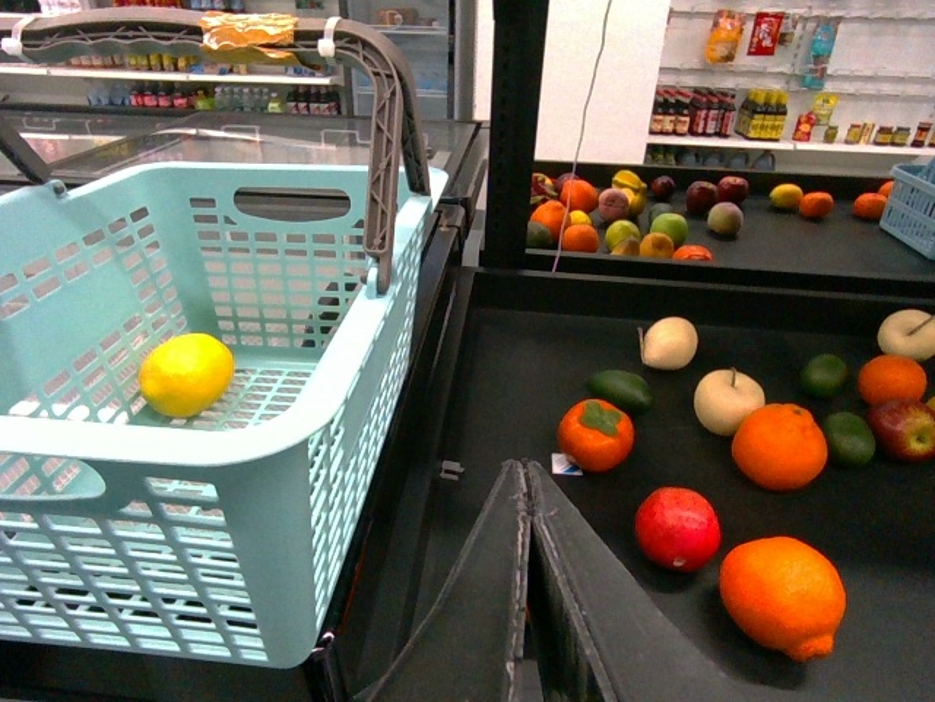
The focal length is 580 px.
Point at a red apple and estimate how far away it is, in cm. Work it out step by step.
Location: (677, 522)
Endpoints: (678, 487), (678, 571)
Apparent size = 571 - 487 = 84 px
True size ≈ 7.8 cm
Depth = focal length * true size / apparent size = 580 * 7.8 / 84 = 53.9 cm
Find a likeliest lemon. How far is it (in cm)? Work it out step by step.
Location: (186, 373)
Endpoints: (153, 407), (219, 341)
Apparent size = sqrt((219 - 153)^2 + (407 - 341)^2) = 93 px
True size ≈ 7.4 cm
Depth = focal length * true size / apparent size = 580 * 7.4 / 93 = 46.2 cm
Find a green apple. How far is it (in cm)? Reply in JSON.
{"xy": [621, 230], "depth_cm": 123.7}
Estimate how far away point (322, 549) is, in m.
0.29
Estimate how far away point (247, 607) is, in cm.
27.5
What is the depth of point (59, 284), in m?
0.41
